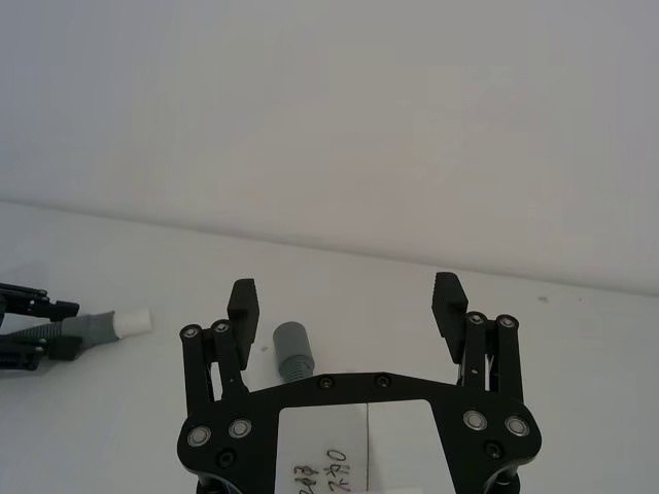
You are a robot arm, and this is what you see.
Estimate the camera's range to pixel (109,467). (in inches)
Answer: Maybe 9.9 inches.
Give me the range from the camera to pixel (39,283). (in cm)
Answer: 39.0 centimeters, roughly.
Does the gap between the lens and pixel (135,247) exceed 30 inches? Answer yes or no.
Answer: No
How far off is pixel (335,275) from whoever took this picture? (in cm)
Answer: I'd say 41.2 centimeters.
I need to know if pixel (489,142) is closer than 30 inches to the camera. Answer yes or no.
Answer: Yes
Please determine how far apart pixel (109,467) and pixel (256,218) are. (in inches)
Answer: That's roughly 10.9 inches.
